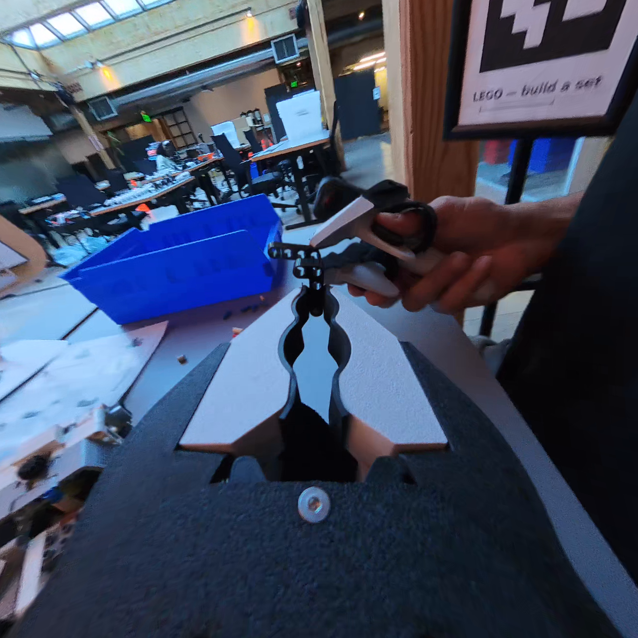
Input: Could you work out the distance between the surface at <172, 391> and the surface at <582, 95>? Tell me briefly.
Output: Roughly 58.2 cm.
Input: 38 cm: is the surface at <610, 317> farther than that from the camera?
Output: no
Input: Depth reading at the surface at <582, 95>? Tell me briefly.
Output: Estimated at 35.9 cm.
Input: Say how much deeper the surface at <144, 239> sits than the surface at <183, 288>. Tell me briefly.
Output: Looks like 14.4 cm.
